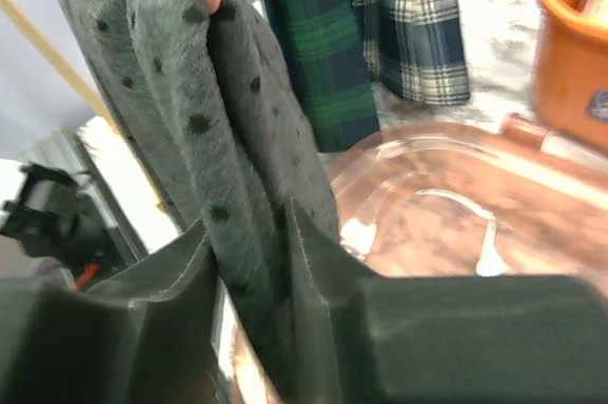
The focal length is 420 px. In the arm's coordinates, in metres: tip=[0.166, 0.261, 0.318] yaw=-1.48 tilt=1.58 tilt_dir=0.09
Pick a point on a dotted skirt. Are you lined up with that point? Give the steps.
Dotted skirt: at (160, 57)
Going straight down, the gripper lands at: (256, 208)
Offset right in the image ~ -0.001 m
Offset up in the image ~ 0.001 m
Image right, in the arm's axes = (cos(yaw), sin(yaw)) = (cos(-1.48), sin(-1.48)) = (0.091, -0.996)
Image up, in the arm's axes = (-sin(yaw), cos(yaw)) = (0.996, 0.091)
Move = offset right * image right + offset up * image up = -0.001 * (0.091, -0.996) + 0.001 * (0.996, 0.091) = (0.001, 0.001) m
Target = tip + move = (0.166, 0.261) + (0.001, 0.001) = (0.167, 0.262) m
Distance to move = sqrt(0.001**2 + 0.001**2) = 0.001 m
Lined up (within 0.02 m)? 0.001 < 0.02, so yes
